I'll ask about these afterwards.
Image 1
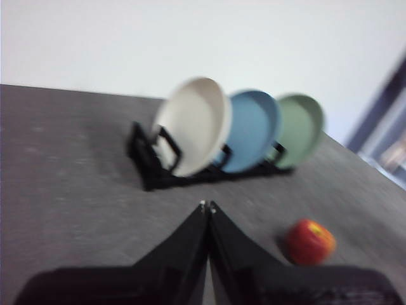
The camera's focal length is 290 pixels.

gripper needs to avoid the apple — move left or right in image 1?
left

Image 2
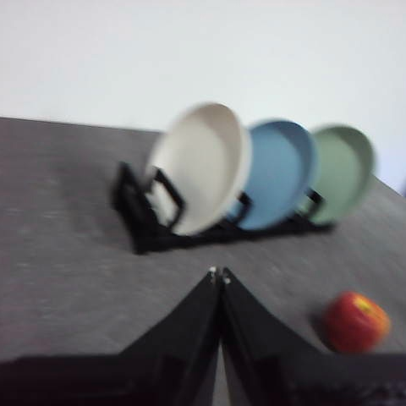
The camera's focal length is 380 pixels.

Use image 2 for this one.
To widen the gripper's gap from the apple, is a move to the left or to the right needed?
left

